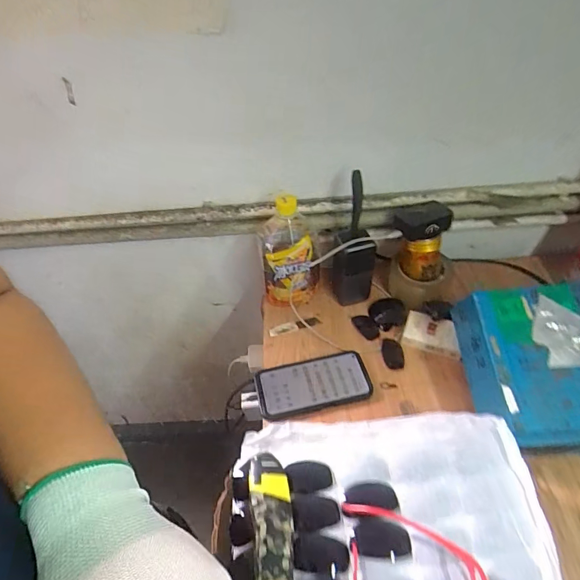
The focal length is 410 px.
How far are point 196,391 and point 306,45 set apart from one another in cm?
90.8

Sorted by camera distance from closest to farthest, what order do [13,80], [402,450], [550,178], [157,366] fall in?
[402,450] → [13,80] → [550,178] → [157,366]

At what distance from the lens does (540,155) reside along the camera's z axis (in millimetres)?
690

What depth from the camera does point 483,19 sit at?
0.47 metres

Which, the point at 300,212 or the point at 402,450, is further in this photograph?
the point at 300,212

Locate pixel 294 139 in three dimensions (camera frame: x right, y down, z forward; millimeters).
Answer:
(7, -242, 672)

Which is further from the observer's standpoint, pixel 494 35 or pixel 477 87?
pixel 477 87

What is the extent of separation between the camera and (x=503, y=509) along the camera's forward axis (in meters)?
0.39

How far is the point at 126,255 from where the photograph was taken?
745 mm

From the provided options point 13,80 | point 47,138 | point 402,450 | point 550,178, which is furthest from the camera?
point 550,178

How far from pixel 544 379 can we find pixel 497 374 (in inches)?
2.02

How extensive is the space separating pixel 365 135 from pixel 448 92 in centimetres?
12.5

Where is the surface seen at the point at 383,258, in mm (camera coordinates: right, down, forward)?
(173, -58, 779)

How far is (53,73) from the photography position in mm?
541

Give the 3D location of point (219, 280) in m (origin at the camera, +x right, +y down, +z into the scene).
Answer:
(-0.143, -0.019, 0.829)

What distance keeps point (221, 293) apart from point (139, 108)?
15.37 inches

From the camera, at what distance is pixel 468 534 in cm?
39.2

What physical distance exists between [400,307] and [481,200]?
8.53 inches

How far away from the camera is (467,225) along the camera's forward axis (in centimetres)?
73.8

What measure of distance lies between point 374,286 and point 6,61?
635 millimetres

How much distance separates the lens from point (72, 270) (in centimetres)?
77.0

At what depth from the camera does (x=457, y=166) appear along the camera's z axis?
0.71 m

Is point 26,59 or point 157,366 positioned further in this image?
point 157,366
